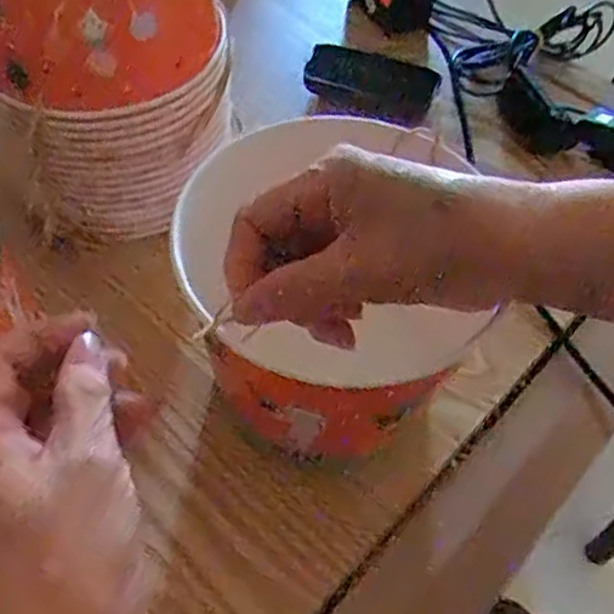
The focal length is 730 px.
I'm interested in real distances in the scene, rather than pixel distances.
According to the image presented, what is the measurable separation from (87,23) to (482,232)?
236 millimetres

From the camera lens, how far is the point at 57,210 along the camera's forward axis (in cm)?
47.2

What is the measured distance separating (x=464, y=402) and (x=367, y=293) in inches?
6.59

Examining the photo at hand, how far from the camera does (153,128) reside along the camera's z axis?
426 mm

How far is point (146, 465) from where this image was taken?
0.411m

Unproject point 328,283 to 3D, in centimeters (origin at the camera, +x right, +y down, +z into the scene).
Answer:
(0.9, -1.0, 30.2)

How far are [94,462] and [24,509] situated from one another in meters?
0.025

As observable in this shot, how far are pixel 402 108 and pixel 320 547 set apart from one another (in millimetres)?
351

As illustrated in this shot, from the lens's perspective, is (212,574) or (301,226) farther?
(212,574)

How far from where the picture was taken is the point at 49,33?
0.379 metres

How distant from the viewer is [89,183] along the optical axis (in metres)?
0.458

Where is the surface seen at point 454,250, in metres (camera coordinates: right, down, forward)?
(0.058, -0.022, 0.290)

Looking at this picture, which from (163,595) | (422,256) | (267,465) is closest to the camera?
(422,256)

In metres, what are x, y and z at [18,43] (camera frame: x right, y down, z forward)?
(-0.155, -0.142, 0.384)

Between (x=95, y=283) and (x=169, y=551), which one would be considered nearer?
(x=169, y=551)

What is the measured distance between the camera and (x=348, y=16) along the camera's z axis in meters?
0.670

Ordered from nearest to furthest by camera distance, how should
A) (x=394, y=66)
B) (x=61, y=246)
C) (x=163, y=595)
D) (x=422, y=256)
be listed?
(x=422, y=256) < (x=163, y=595) < (x=61, y=246) < (x=394, y=66)

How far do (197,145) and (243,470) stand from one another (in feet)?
0.665

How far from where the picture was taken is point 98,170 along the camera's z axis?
451 millimetres

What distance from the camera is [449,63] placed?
621 mm

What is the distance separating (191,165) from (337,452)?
7.89 inches

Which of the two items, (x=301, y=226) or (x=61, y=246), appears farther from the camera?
(x=61, y=246)

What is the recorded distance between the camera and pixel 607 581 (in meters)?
0.742
